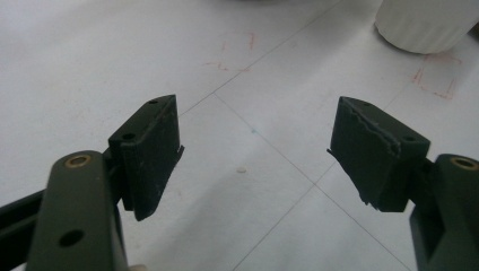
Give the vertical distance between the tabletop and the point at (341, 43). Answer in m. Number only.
0.000
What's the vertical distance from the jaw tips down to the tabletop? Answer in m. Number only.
0.047
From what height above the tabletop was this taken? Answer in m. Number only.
0.139
